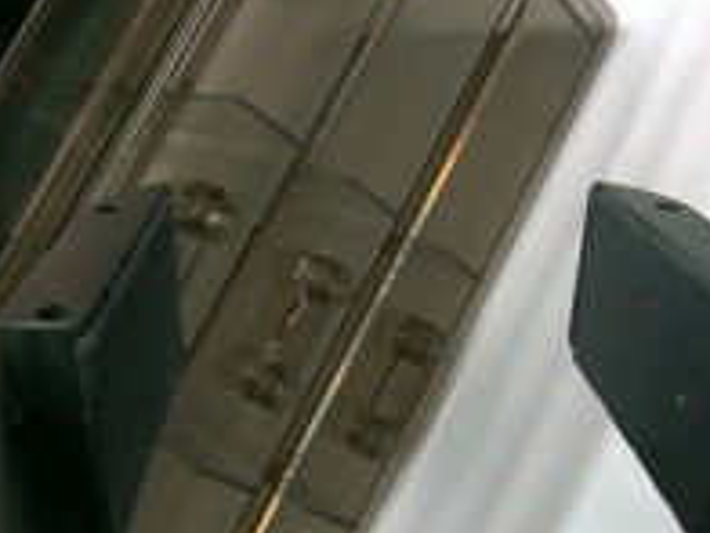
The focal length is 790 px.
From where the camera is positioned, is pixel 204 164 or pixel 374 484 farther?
pixel 374 484

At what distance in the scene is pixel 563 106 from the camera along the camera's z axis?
21.5 centimetres

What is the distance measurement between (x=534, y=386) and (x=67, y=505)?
132mm

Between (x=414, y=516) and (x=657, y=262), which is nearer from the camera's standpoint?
(x=657, y=262)

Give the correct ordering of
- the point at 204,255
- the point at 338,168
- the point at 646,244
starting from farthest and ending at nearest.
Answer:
1. the point at 338,168
2. the point at 204,255
3. the point at 646,244

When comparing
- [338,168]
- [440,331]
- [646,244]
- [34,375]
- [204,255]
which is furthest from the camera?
[440,331]

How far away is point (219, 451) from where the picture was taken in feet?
0.553

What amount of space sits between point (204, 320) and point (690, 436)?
0.098m

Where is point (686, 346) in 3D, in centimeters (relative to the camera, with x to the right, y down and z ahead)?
(3.6, 0.9, 8.7)

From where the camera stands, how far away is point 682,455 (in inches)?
3.46

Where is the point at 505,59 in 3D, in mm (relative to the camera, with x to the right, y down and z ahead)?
(37, -51, 198)

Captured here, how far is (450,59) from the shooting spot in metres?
0.188

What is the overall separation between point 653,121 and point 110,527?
0.168 m

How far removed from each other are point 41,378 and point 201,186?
79mm

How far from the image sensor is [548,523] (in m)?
0.171

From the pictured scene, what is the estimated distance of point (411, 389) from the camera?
19.6 cm

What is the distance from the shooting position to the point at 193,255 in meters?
0.153

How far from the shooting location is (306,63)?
0.164 metres

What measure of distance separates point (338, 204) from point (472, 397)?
0.062 metres

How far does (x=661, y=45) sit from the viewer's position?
8.23 inches

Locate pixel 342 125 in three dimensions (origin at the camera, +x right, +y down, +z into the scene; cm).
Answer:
(-0.3, -3.1, 17.2)

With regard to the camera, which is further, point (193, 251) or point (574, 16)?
point (574, 16)

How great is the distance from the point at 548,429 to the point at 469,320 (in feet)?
0.124
